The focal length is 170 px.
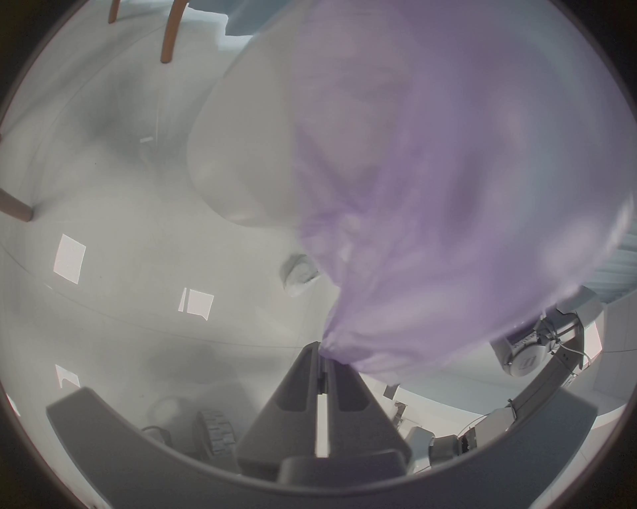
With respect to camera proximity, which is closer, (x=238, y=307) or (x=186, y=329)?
(x=186, y=329)

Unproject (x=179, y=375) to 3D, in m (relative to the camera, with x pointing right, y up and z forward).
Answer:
(-0.296, -0.260, 0.259)

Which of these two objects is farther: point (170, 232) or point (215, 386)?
point (215, 386)

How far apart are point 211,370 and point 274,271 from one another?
28.6cm

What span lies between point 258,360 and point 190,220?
374mm

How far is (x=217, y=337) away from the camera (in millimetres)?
326

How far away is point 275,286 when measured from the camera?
1.410 ft

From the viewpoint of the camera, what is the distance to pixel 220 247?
33.0 centimetres

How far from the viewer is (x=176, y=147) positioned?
24.2 cm

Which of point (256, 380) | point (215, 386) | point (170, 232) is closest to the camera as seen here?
point (170, 232)

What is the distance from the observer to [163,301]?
0.823 ft

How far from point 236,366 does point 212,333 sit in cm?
11.2

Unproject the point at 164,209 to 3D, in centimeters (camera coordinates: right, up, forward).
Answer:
(-28.2, 8.4, 24.7)

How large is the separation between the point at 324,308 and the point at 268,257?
275 mm

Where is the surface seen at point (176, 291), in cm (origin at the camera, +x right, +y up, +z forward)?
(-27.1, -6.9, 27.0)

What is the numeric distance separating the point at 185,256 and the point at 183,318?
124 mm

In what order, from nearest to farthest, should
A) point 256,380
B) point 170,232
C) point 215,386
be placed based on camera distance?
1. point 170,232
2. point 215,386
3. point 256,380

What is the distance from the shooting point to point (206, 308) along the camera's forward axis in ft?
1.023

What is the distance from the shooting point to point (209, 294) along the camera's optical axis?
1.039 ft

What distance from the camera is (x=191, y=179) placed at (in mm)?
276

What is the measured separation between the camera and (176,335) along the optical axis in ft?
0.870

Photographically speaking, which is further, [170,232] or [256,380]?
[256,380]

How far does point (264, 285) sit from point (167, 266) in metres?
0.220
